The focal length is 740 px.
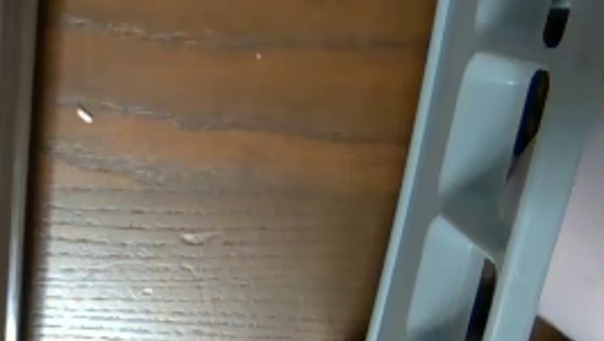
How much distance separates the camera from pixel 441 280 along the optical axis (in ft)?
0.649

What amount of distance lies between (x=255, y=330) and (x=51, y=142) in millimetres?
98

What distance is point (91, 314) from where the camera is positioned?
0.254 metres

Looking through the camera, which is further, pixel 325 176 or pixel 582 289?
pixel 325 176

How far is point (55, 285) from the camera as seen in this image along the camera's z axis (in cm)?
25.0

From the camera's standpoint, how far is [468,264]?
194 millimetres

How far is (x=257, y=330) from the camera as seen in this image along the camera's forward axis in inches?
10.30

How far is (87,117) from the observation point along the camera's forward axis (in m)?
0.240

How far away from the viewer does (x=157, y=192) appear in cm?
24.7

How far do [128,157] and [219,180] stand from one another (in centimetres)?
3.1

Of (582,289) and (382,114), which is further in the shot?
(382,114)

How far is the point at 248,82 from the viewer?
0.798 feet

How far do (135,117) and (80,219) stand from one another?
0.133ft

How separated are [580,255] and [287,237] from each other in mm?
101

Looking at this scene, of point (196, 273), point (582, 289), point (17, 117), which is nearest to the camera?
point (582, 289)

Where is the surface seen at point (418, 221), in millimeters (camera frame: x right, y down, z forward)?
(30, 14, 206)

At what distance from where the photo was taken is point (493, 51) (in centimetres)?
18.3

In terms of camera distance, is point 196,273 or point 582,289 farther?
point 196,273

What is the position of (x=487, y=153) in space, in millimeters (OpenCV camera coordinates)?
(42, -3, 189)

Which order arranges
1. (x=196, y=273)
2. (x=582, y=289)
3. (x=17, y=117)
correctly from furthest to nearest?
1. (x=196, y=273)
2. (x=17, y=117)
3. (x=582, y=289)

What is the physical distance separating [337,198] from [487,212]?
7.6 centimetres

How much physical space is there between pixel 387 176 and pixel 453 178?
0.062 metres

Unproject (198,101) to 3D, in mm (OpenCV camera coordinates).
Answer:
(-34, -22, 243)
